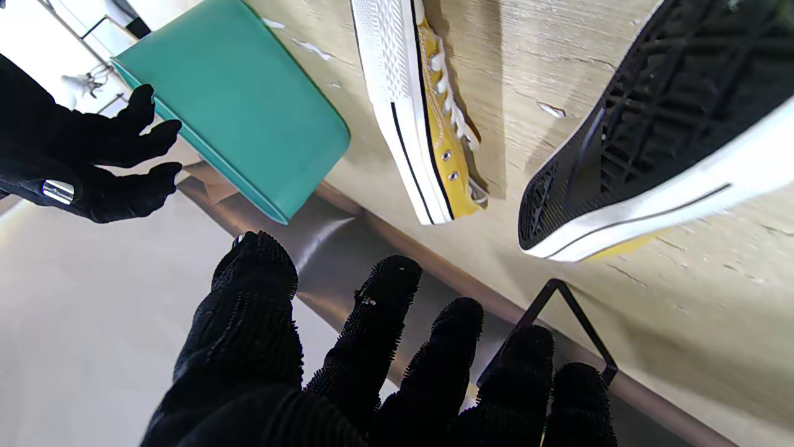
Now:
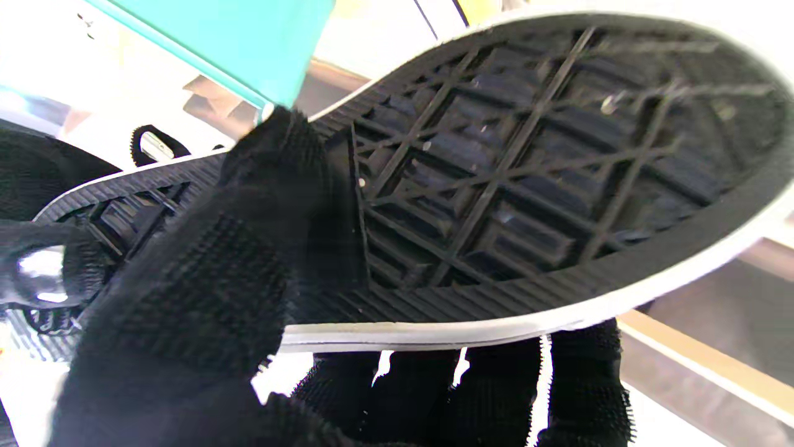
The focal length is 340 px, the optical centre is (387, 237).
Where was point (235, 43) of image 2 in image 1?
[261, 161]
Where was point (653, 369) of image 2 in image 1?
out of view
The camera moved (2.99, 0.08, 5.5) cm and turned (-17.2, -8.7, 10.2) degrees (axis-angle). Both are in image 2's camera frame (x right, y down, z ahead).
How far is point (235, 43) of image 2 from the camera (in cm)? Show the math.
Match in image 1: (261, 161)
Lens distortion: small
Without the rotation = (261, 161) rotated by (17.2, 8.7, -10.2) degrees = (285, 72)
Parallax in x = 285 - 235 = 50 px
Pixels from centre = 285 - 387 = -102 px
Depth = (focal length × move right - pixels from centre × move ahead) / parallax = (340 × 2.99 - (-102) × 5.5) / 50 = (1016.6 - (-561)) / 50 = 1577.6 / 50 = 31.6 cm
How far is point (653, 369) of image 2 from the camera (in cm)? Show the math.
Match in image 1: out of view, so can't triangulate
Depth by eye ≈ 38.0 cm
